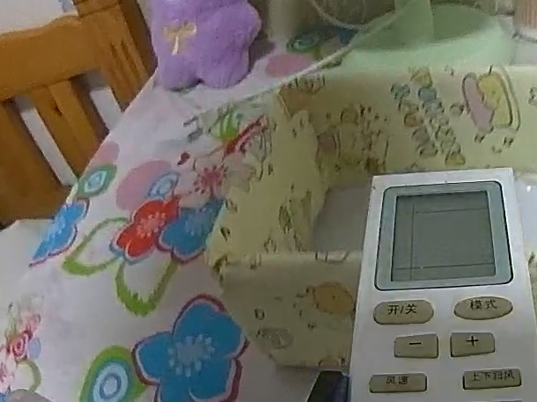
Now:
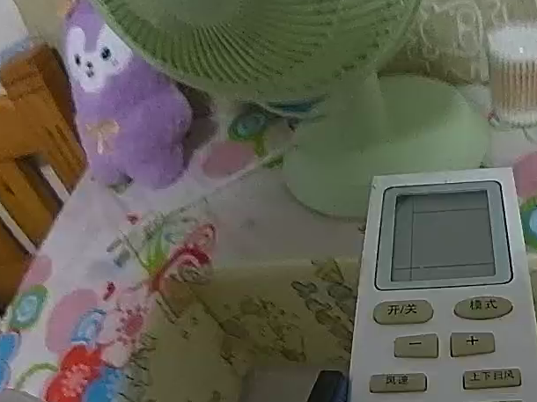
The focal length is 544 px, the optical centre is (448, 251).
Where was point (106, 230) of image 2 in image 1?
[175, 117]
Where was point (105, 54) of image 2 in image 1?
out of view
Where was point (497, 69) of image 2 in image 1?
out of view
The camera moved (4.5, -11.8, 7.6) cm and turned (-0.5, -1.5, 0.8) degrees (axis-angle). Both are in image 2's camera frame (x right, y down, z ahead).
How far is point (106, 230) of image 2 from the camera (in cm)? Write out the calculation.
In image 1: (175, 117)
Lens distortion: too large to triangulate
Depth by eye ≈ 43.0 cm
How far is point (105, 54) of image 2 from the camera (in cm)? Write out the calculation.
In image 1: out of view, so can't triangulate
Depth by eye ≈ 38.0 cm
